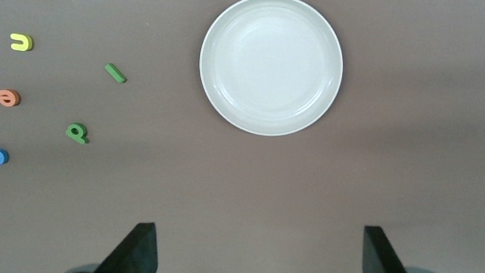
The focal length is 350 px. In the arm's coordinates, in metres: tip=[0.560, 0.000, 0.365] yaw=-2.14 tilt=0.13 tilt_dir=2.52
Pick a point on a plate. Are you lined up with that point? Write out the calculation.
Plate: at (270, 62)
Going straight down, the gripper lands at: (277, 84)
Gap right in the picture ≈ -0.009 m
Gap up in the picture ≈ 0.033 m
Picture right, in the arm's axes = (cos(yaw), sin(yaw)) = (cos(-2.14), sin(-2.14)) = (-0.539, -0.842)
Picture up, in the arm's axes = (-sin(yaw), cos(yaw)) = (0.842, -0.539)
Move = gap right × picture right + gap up × picture up = -0.009 × (-0.539, -0.842) + 0.033 × (0.842, -0.539) = (0.033, -0.010) m
Target = tip + move = (0.560, 0.000) + (0.033, -0.010) = (0.593, -0.010) m
Distance to move = √(0.033² + (-0.010)²) = 0.034 m
Lined up (within 0.02 m)? 0.034 ≥ 0.02, so no
